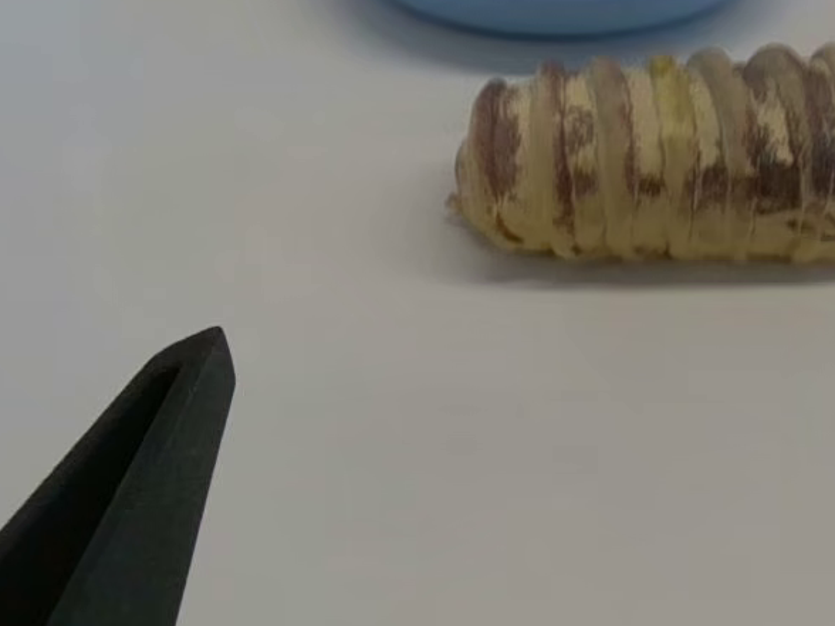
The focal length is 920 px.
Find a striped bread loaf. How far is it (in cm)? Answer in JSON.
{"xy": [727, 155], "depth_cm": 23.9}
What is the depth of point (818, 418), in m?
0.222
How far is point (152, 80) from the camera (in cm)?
33.7
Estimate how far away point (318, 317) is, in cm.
24.8
